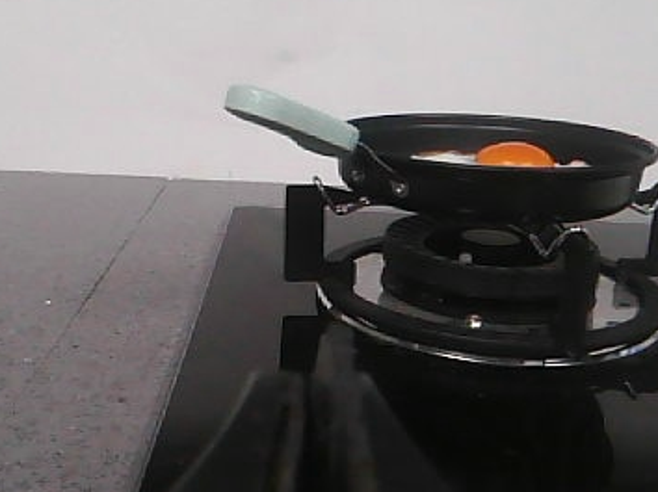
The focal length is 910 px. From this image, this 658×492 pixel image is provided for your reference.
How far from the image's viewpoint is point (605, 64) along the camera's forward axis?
0.718 meters

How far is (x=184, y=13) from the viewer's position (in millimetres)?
702

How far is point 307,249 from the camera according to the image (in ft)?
1.493

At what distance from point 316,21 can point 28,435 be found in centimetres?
45.4

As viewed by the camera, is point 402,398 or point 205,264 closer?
point 402,398

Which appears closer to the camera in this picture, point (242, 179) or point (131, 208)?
point (131, 208)

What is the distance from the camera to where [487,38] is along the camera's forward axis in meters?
0.711

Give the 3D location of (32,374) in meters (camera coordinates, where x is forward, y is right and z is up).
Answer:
(0.386, -0.125, -0.054)

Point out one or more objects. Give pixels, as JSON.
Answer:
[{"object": "black frying pan", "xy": [506, 160]}]

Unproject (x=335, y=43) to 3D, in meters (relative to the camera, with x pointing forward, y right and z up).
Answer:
(0.711, 0.005, 0.159)

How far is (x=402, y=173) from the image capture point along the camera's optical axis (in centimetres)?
40.5

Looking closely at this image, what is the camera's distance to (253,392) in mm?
116

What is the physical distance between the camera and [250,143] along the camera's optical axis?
73.4cm

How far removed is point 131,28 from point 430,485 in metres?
0.665

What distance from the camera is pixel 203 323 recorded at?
44.2 centimetres

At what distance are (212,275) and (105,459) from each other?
0.196 meters

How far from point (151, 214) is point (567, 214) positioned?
1.077 feet
